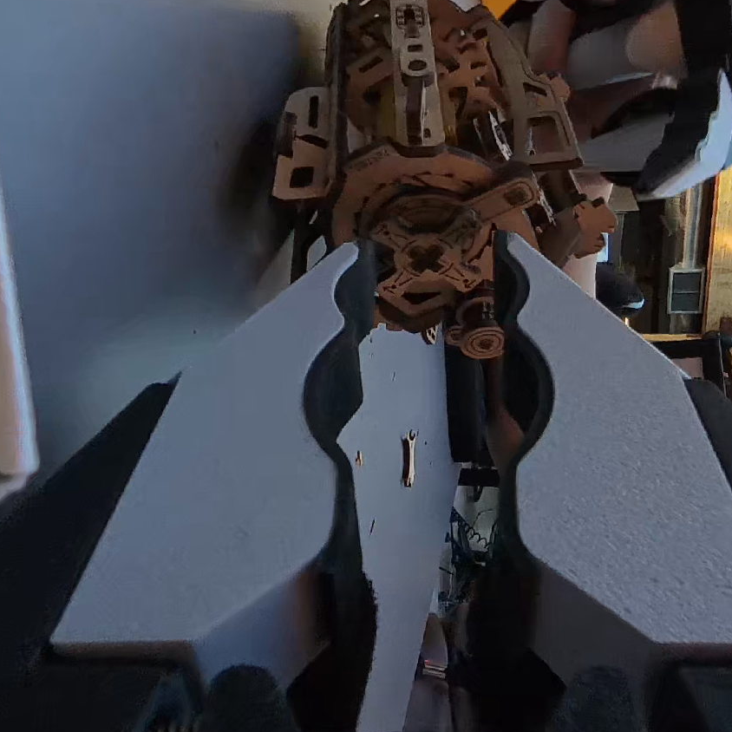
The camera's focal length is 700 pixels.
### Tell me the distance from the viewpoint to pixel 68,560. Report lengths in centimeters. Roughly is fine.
8 centimeters

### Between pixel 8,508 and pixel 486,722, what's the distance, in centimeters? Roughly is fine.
39 centimeters

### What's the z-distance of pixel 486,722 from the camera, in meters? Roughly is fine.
0.42 meters

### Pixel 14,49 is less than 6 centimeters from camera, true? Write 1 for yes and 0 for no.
0

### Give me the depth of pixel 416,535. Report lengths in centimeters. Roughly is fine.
37 centimeters

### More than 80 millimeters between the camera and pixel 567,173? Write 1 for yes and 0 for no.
1

